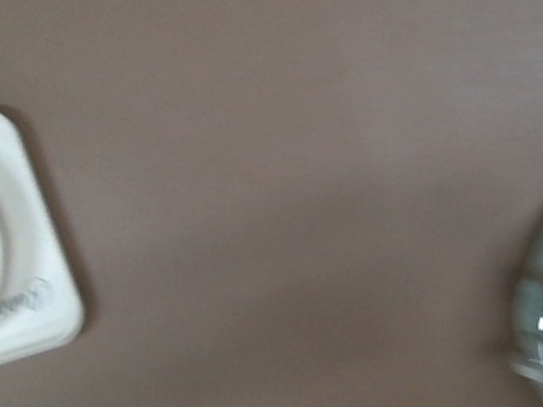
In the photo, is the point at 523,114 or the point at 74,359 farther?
the point at 74,359

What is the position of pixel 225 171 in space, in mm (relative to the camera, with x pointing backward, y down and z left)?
(-537, -27, 37)

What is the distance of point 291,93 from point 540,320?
0.871 ft

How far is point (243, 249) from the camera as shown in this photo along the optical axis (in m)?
0.54

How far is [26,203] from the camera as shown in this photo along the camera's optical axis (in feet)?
1.90

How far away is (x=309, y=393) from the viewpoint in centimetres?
54.2

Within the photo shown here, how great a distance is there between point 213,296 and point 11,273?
18.5cm

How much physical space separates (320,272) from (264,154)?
110 millimetres

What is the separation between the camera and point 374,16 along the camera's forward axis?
0.49 m

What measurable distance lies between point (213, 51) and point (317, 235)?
0.573 feet

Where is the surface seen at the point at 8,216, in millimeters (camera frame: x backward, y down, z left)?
(-585, 12, 229)

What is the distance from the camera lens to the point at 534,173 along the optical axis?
18.68 inches

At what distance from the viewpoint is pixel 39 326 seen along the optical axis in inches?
23.24

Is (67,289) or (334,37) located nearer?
(334,37)

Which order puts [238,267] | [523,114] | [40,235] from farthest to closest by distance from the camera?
[40,235] → [238,267] → [523,114]

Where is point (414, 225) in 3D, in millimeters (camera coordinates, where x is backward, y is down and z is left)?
(-503, 19, -119)

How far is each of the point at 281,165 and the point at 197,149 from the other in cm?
7.4

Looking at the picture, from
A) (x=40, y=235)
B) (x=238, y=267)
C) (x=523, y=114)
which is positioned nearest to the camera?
(x=523, y=114)

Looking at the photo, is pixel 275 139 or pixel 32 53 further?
pixel 32 53

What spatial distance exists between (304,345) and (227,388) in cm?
8.3

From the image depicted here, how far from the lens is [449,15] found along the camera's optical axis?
0.48 m

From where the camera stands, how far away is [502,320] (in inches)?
19.41

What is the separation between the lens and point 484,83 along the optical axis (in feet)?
1.56
